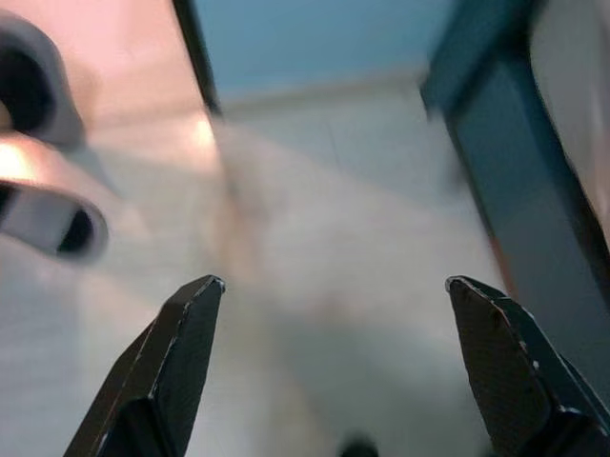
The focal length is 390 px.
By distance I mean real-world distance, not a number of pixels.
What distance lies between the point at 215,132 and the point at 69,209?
28.7 centimetres

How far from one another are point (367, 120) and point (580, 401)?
2.511ft

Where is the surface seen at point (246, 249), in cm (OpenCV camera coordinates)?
(-10.7, 4.0, 66.6)

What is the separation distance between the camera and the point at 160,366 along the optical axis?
70mm

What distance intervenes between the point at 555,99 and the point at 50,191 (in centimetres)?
78.9

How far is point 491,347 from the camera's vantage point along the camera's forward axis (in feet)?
0.281

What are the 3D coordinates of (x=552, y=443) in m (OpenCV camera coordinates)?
(0.043, 0.038, 0.067)

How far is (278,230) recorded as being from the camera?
685mm

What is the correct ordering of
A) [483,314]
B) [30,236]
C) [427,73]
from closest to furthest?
[483,314], [30,236], [427,73]

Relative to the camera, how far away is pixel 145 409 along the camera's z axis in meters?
0.066

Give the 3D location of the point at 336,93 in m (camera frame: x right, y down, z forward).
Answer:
(0.056, -0.259, 0.749)

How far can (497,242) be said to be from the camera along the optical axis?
0.716 metres

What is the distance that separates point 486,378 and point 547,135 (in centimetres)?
54.0

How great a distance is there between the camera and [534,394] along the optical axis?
0.069 m

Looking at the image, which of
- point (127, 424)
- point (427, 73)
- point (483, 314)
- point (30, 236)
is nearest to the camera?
point (127, 424)

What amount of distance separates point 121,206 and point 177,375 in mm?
671

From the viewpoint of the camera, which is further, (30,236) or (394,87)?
(394,87)

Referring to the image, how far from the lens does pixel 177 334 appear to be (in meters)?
0.078

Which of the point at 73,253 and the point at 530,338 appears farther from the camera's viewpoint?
the point at 73,253

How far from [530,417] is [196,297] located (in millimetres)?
72

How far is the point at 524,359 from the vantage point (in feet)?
0.237

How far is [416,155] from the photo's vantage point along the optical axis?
771mm

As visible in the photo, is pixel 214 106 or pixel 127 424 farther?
pixel 214 106
